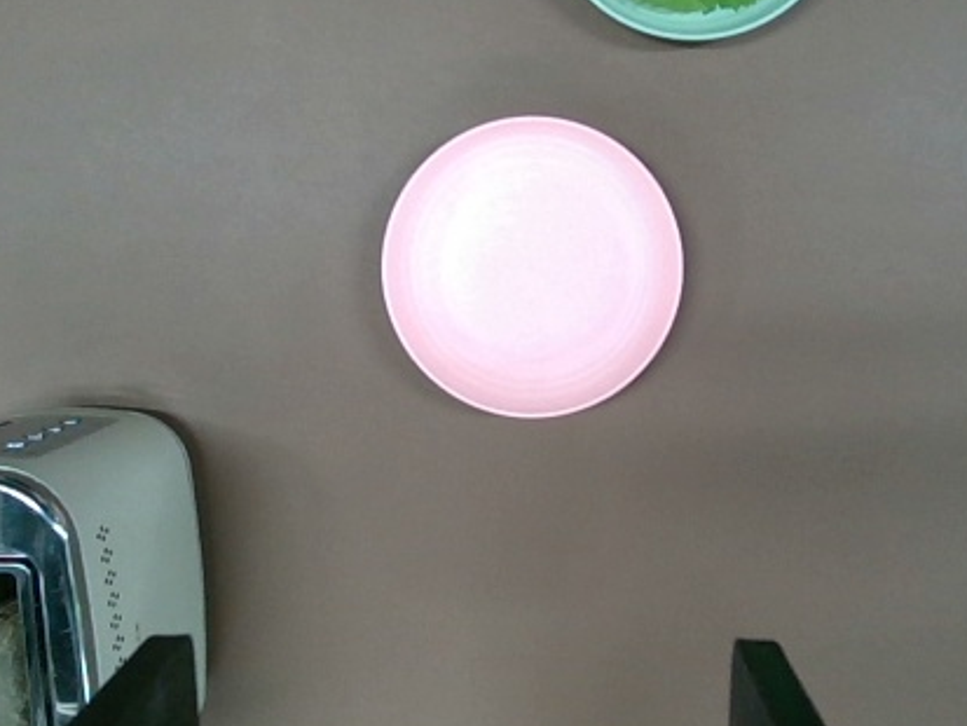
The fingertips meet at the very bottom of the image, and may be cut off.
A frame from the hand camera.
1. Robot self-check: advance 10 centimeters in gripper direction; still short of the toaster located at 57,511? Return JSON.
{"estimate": true}
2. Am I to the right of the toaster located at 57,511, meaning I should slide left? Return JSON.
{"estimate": true}
